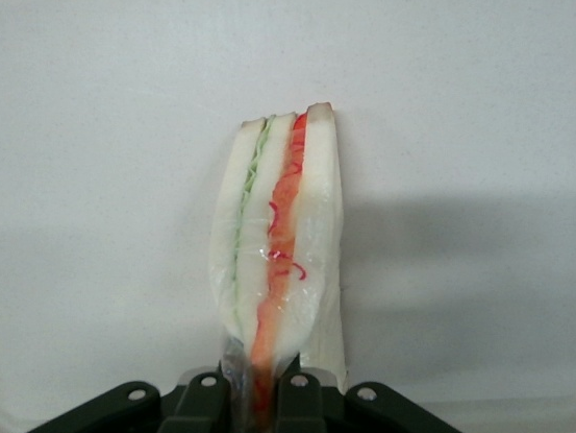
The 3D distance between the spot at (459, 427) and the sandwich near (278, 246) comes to 17 centimeters.
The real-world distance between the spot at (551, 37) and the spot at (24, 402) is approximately 35 centimeters.
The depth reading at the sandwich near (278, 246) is 14 centimeters.
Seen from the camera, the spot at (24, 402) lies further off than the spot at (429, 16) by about 6 centimeters.
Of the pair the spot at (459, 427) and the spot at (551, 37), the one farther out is the spot at (459, 427).
